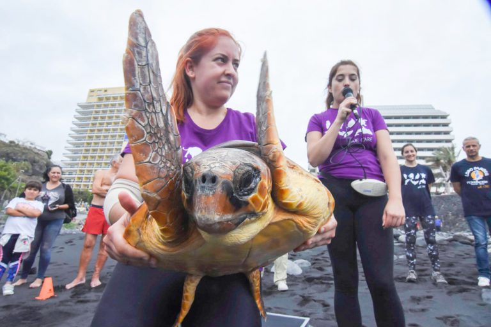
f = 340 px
[request] How wide should I open the fingers to get around the microphone?
[reply] My estimate is 0.05 m.
[request] Give me a length estimate for the person standing in background @ (419, 212).
[reply] around 1.63 m
[request] Farther one, the microphone or the person standing in background @ (419, 212)?
[reply] The person standing in background is the more distant one.
[request] Measure longest side of the man in red shorts @ (95, 226).
[reply] Looks like 1.49 m.
[request] What's the z-distance of the man in red shorts @ (95, 226) from the camera?
[reply] Roughly 3.84 m from the viewpoint.
